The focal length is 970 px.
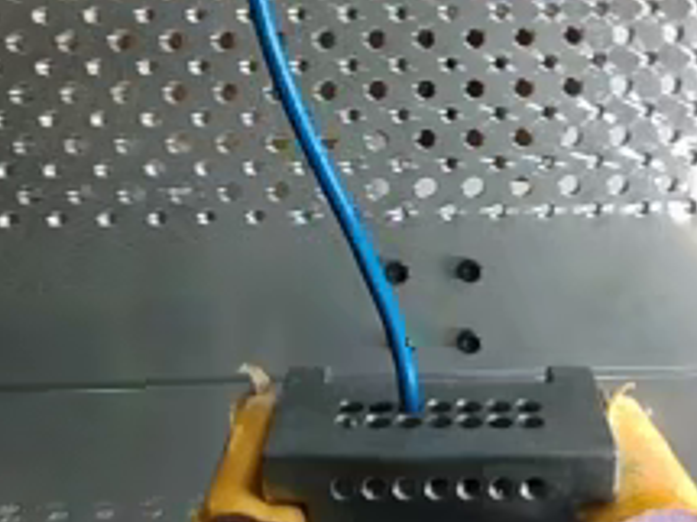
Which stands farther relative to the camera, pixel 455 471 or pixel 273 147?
pixel 273 147

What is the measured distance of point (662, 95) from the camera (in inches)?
15.40

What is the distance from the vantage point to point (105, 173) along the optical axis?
0.408m

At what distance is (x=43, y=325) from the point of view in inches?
16.34

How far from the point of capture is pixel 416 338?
0.408 meters

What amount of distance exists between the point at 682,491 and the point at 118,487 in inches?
13.69

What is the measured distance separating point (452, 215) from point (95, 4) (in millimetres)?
164

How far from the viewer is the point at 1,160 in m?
0.407

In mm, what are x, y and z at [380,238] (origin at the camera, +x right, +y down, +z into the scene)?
(13, -9, 404)

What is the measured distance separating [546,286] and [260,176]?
0.126 meters

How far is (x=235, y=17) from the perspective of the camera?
39.6 centimetres

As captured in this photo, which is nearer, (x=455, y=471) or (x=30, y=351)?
(x=455, y=471)

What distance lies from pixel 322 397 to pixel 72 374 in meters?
0.319

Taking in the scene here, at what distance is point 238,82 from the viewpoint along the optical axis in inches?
15.71

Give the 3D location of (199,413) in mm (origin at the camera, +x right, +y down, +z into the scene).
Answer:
(-63, 64, 416)

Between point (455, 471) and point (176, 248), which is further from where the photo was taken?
point (176, 248)

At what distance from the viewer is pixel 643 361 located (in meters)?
0.405
